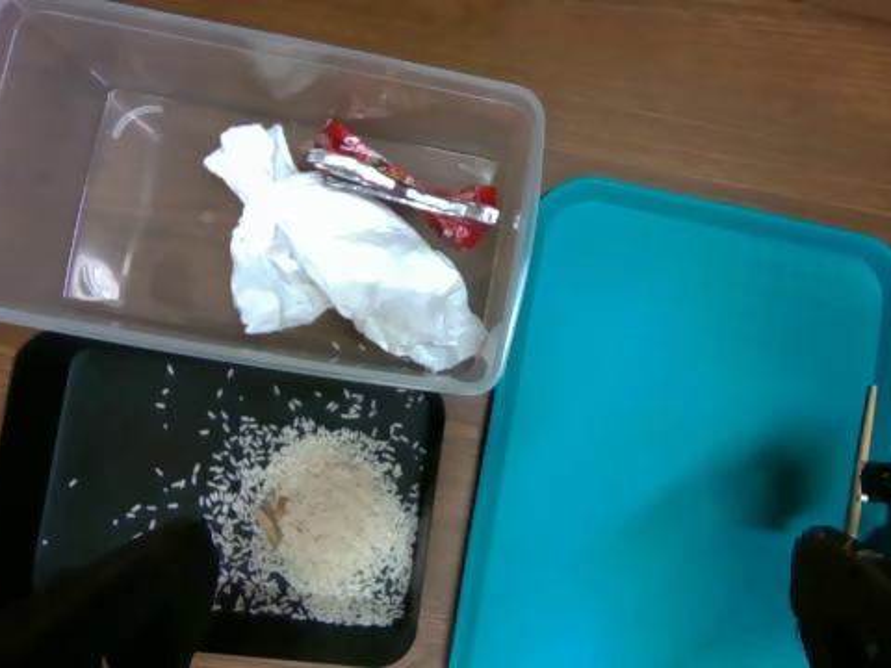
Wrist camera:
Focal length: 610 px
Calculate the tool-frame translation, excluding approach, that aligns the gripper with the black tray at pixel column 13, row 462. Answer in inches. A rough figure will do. Shift 12 inches to the left and 7 inches down.
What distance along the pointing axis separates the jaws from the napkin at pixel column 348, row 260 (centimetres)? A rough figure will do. Still 31 centimetres.
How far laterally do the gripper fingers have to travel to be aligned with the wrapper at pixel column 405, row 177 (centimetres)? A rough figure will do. From here, 7 centimetres to the left.
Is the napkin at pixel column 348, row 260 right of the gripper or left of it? Pretty sure it's left.
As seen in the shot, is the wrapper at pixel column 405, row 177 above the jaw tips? Yes.
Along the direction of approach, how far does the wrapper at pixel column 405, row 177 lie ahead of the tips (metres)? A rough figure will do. Approximately 0.35 metres.
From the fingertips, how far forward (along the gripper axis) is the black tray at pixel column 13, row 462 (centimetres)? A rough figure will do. Around 23 centimetres to go.
